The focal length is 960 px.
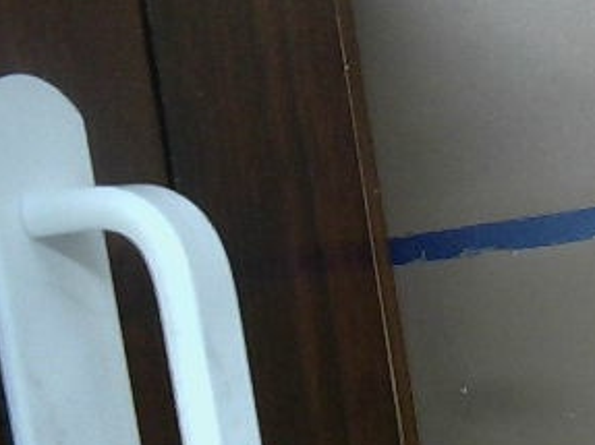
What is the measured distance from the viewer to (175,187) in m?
0.214

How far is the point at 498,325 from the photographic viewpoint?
0.299 meters

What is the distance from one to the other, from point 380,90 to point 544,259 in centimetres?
7.7

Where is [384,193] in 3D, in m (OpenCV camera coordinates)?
(0.029, -0.009, 0.315)

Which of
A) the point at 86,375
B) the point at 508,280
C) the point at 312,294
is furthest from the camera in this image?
the point at 508,280

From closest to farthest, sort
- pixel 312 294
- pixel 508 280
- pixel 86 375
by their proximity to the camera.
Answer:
1. pixel 86 375
2. pixel 312 294
3. pixel 508 280

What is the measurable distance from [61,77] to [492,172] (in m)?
0.153

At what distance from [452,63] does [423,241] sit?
0.057m

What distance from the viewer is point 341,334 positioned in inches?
10.79

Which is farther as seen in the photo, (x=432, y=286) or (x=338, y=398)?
(x=432, y=286)

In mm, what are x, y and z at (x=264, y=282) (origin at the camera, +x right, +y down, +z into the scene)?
(-8, 15, 241)

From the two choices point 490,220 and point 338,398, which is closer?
point 338,398

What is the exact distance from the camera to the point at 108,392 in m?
0.175

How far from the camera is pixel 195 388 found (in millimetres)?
153

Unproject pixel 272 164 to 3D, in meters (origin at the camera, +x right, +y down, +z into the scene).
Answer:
(-0.006, -0.015, 0.254)

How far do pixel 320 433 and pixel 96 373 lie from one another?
0.318ft

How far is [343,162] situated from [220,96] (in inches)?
2.58

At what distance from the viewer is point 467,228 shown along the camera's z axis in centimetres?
30.2

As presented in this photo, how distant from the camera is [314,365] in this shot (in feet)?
0.846

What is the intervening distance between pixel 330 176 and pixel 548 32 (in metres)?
0.079

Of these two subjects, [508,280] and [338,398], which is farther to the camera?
[508,280]

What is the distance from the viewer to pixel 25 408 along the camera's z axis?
16.0 centimetres

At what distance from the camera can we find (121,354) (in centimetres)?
18.0
